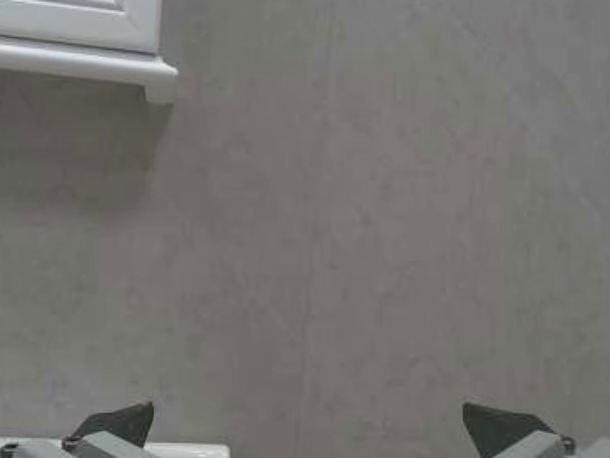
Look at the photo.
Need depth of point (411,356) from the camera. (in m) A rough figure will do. 0.75 m.
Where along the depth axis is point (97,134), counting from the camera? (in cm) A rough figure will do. 67 cm.
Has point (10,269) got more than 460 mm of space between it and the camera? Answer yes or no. Yes.
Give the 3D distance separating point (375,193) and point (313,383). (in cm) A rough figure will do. 23 cm.
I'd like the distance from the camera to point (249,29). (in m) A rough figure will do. 0.70 m.
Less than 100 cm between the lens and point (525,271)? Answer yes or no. Yes.
